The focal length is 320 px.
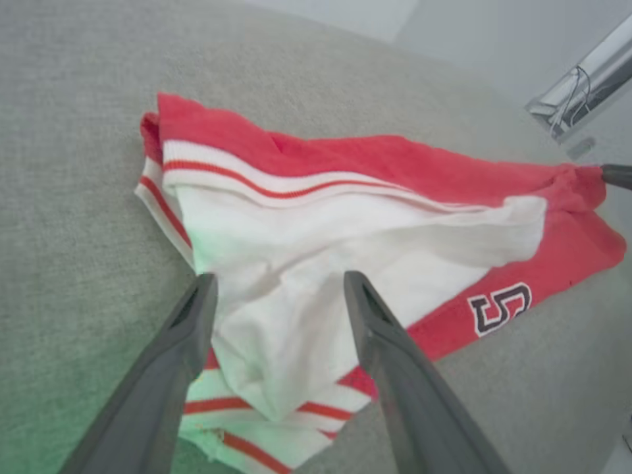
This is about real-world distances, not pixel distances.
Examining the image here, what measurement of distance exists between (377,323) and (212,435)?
2.49 inches

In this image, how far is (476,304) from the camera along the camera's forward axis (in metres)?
0.187

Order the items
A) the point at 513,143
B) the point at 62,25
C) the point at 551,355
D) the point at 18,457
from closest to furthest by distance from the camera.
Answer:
the point at 18,457, the point at 62,25, the point at 551,355, the point at 513,143

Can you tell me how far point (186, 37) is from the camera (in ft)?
0.648

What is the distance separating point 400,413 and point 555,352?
0.234 meters

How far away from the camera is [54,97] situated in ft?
0.434

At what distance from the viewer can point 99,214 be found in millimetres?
118

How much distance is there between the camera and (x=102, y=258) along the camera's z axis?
0.111 metres

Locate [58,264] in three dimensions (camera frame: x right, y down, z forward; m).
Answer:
(-0.090, 0.010, 0.104)

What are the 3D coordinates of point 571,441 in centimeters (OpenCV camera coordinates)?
(15.4, 12.3, 20.2)

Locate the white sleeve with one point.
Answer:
(288,276)

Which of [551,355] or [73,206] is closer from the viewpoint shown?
[73,206]

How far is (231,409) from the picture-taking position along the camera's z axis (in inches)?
3.84

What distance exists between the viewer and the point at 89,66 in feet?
0.490

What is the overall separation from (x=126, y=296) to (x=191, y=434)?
0.168ft

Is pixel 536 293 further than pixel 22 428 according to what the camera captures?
Yes

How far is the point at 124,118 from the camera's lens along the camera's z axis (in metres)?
0.143

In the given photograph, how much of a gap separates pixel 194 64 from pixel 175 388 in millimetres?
187
